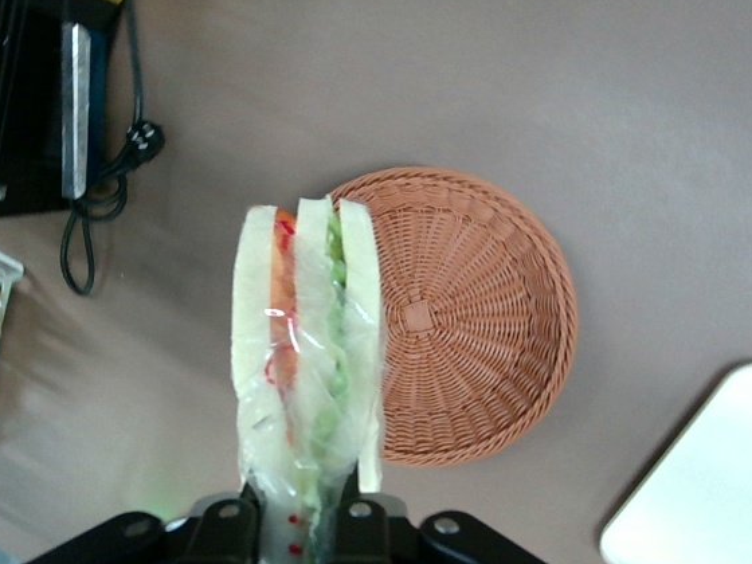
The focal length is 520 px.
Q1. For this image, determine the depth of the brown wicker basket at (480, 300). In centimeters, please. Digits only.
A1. 51.4

